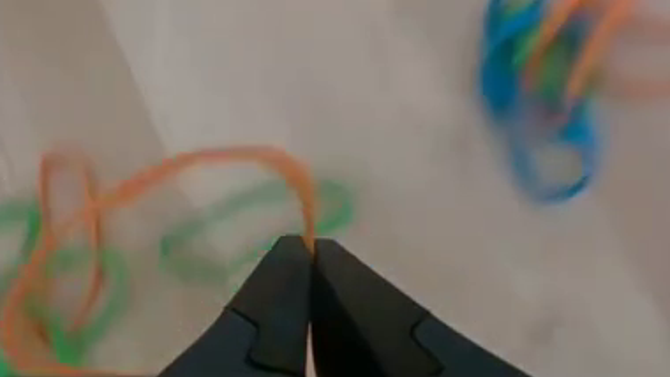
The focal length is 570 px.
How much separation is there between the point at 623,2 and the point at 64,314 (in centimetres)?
24.9

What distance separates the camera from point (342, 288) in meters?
0.086

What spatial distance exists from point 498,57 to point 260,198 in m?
0.106

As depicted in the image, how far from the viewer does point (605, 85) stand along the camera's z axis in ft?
0.752

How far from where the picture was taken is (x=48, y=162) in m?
0.222

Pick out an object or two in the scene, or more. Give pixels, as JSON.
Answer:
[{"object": "orange rubber band", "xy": [156, 177]}]

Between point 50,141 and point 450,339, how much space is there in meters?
0.203

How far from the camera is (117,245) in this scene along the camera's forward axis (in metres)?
0.221

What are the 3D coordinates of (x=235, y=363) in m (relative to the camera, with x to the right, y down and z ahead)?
(-0.011, 0.019, 0.061)

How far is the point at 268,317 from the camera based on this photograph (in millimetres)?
72

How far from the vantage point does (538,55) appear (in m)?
0.223

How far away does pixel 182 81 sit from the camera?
0.225 meters

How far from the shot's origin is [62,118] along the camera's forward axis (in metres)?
0.222

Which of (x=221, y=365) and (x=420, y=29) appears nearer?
(x=221, y=365)

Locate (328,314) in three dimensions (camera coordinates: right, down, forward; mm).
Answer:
(-1, 19, 90)

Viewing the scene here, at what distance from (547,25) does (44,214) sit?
21.0 centimetres

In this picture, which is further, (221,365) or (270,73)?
(270,73)
